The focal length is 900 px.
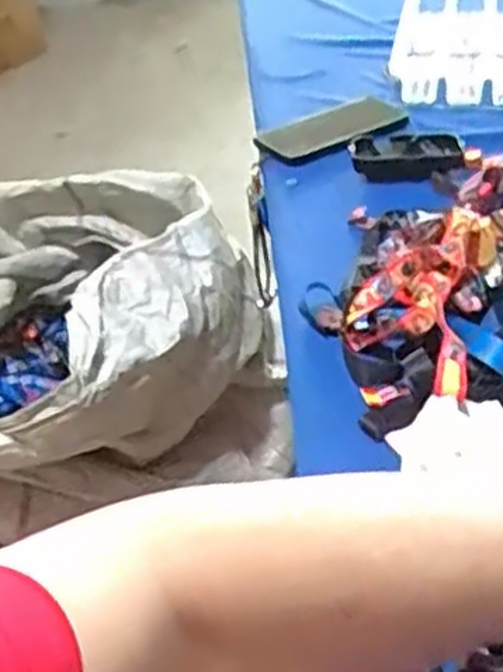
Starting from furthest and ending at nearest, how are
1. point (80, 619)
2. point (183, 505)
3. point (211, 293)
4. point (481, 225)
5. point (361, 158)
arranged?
1. point (211, 293)
2. point (361, 158)
3. point (481, 225)
4. point (183, 505)
5. point (80, 619)

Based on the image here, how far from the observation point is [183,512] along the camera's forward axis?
32.7cm

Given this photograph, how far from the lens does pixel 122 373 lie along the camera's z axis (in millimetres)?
1224

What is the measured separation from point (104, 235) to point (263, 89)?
594mm

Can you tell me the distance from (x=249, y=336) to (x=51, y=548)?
114.0 cm

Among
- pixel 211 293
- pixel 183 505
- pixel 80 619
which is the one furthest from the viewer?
pixel 211 293

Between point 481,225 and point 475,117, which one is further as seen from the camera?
point 475,117

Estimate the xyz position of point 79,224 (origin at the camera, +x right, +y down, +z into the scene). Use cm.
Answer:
(-29.9, -19.4, 162.3)

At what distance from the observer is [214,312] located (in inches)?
53.86

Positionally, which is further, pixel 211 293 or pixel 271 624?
pixel 211 293

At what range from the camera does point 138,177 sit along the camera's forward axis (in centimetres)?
152.2

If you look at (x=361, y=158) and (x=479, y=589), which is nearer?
(x=479, y=589)

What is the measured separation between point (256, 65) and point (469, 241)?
0.602m

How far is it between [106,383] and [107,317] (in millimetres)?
98

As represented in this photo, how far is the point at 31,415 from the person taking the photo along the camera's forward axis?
3.798ft

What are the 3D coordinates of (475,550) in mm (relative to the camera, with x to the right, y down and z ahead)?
(80, 77, 313)

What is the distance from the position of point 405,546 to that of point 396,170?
649 millimetres

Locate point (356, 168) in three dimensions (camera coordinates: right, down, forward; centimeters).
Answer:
(10.6, -16.8, 91.0)

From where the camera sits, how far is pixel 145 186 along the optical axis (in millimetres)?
1524

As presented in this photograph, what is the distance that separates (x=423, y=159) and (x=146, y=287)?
535 mm

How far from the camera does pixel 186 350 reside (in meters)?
1.283

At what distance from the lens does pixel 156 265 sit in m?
1.369

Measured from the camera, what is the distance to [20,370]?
1528mm
